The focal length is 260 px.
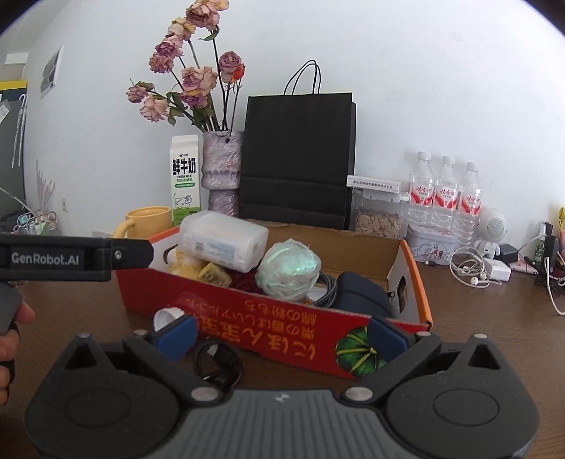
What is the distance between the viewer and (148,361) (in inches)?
2.65

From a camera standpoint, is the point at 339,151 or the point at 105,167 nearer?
the point at 339,151

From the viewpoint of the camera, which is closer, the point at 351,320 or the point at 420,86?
the point at 351,320

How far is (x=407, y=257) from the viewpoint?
12.03 inches

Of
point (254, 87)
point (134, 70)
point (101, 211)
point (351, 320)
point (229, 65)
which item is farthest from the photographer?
point (101, 211)

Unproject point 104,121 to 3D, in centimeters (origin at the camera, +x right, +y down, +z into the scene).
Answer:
(-79.7, -59.5, 85.9)

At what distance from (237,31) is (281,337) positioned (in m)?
0.821

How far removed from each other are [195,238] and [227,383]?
14.8 cm

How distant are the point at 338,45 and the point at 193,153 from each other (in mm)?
465

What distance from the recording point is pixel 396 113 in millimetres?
518

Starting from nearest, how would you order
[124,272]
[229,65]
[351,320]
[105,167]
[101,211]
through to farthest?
[351,320] → [124,272] → [229,65] → [105,167] → [101,211]

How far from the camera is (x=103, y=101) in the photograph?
83.0cm

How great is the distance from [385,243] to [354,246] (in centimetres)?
4.8

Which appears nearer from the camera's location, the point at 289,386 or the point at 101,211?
the point at 289,386

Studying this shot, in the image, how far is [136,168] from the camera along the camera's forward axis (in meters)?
0.861

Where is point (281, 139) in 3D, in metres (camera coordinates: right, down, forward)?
(-0.004, -0.253, 0.540)

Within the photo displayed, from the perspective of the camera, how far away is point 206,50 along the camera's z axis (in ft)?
2.002

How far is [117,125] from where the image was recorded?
83.5 centimetres

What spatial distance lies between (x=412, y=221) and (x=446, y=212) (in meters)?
0.089

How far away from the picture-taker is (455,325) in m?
0.276

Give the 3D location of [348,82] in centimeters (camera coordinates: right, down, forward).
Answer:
(15.9, -42.5, 52.9)

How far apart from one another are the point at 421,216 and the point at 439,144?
0.187m

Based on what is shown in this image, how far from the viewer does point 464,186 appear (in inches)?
18.99
